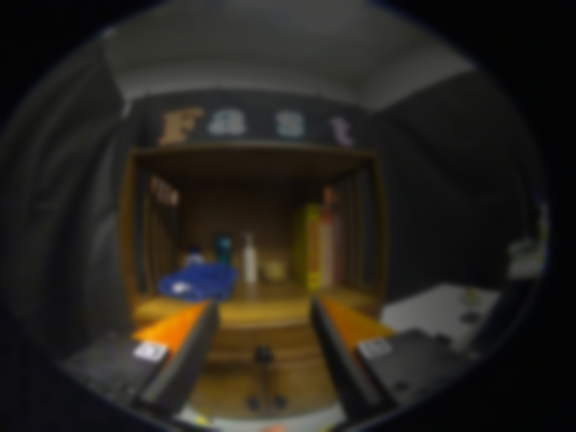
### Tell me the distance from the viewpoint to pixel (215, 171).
51.2 centimetres

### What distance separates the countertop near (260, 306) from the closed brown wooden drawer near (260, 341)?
10.9 centimetres

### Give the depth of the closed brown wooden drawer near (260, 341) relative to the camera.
30.8 centimetres

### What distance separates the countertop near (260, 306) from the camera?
40.9 centimetres

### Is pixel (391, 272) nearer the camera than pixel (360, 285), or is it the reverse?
Pixel (360, 285)

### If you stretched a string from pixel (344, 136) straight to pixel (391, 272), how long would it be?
127.7 centimetres

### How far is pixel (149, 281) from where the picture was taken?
38.1 centimetres

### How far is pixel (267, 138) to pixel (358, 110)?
117.5 centimetres

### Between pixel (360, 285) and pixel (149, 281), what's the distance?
56.7 centimetres

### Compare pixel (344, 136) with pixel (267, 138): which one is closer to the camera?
Pixel (267, 138)

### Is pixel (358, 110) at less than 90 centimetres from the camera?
No

